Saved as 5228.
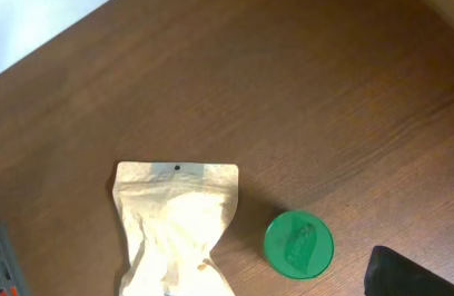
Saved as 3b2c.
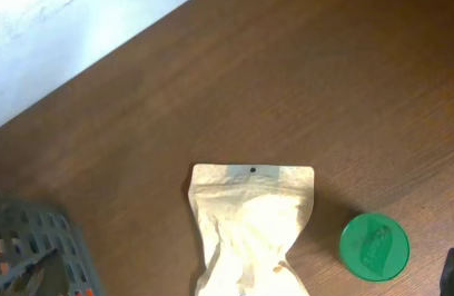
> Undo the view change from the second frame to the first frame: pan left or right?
left
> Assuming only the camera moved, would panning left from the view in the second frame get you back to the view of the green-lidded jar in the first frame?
no
